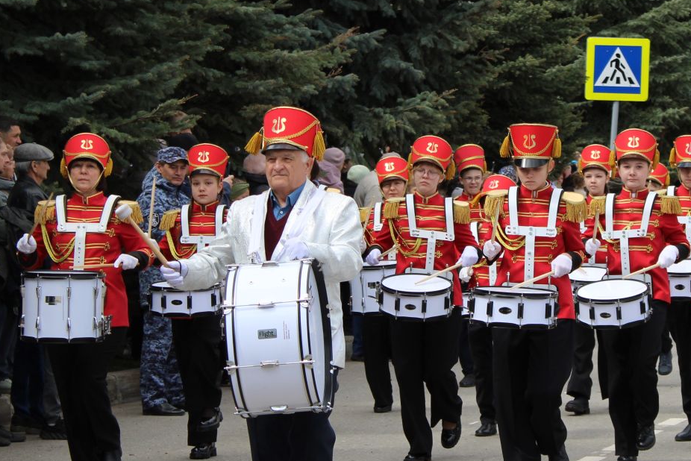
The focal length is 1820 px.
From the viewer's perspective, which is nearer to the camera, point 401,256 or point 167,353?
point 401,256

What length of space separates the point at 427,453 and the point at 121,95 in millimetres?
5835

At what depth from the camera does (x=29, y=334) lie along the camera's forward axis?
11.6m

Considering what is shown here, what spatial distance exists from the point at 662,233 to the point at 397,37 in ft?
42.8

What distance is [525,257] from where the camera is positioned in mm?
11463

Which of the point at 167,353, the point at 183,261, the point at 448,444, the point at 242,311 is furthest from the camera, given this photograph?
the point at 167,353

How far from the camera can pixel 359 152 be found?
2488 centimetres

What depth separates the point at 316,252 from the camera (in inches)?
356

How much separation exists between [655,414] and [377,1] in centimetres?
1343

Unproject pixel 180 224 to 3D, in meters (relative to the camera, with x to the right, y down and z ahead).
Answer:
(-1.26, -0.04, 14.12)

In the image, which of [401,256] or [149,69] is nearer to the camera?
[401,256]

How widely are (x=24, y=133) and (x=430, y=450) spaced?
5.96m

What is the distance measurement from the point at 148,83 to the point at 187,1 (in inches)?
45.1

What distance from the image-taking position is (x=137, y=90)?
17.3 meters

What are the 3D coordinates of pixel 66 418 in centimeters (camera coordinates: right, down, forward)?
(-175, 118, 1155)

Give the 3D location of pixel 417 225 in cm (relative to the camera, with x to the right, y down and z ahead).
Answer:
(54, -4, 1376)

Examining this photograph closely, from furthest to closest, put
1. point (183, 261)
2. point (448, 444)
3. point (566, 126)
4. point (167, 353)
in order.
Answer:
point (566, 126) > point (167, 353) > point (448, 444) > point (183, 261)

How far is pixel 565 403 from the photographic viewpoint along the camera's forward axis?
55.2 ft

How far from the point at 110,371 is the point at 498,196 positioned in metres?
7.28

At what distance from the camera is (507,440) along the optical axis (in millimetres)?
11046

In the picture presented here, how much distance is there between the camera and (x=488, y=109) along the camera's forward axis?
2915 cm

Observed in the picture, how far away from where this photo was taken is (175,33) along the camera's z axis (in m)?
18.0
